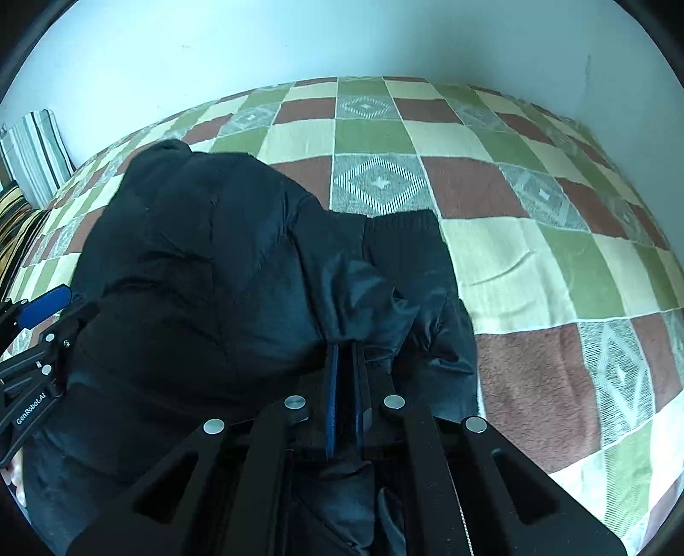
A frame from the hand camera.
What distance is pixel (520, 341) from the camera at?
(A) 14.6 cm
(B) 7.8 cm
A
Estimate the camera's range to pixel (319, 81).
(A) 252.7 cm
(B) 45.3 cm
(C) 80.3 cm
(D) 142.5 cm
B
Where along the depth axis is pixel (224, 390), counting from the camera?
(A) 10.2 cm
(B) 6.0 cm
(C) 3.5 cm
A
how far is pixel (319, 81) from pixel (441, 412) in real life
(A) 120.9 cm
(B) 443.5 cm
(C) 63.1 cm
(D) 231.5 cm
C
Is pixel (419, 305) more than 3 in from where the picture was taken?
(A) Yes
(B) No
A
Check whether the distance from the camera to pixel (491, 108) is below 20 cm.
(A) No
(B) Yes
A
